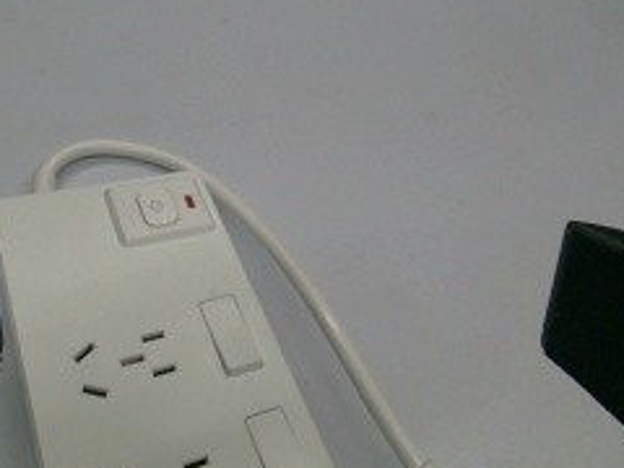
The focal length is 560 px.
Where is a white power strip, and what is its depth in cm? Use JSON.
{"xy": [185, 464], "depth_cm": 17.0}
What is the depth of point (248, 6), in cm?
36.1
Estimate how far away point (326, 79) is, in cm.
33.4
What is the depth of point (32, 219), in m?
0.208
